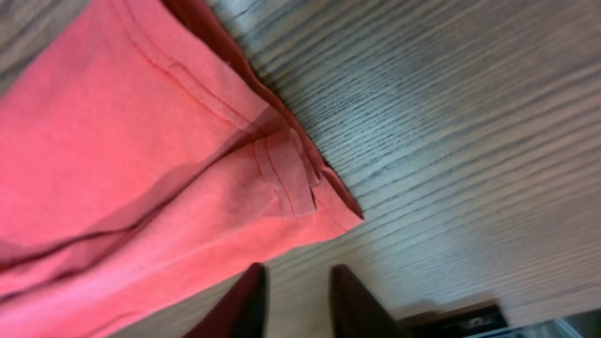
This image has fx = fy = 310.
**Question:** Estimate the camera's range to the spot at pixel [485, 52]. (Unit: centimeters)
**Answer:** 13.3 centimeters

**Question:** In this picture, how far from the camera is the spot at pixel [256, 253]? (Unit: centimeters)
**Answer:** 21.6 centimeters

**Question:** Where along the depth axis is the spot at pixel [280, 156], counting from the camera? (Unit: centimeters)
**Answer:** 15.6 centimeters

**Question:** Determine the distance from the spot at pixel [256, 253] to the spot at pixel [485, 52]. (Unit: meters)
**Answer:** 0.178 meters

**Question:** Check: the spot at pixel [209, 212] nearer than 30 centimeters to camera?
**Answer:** Yes

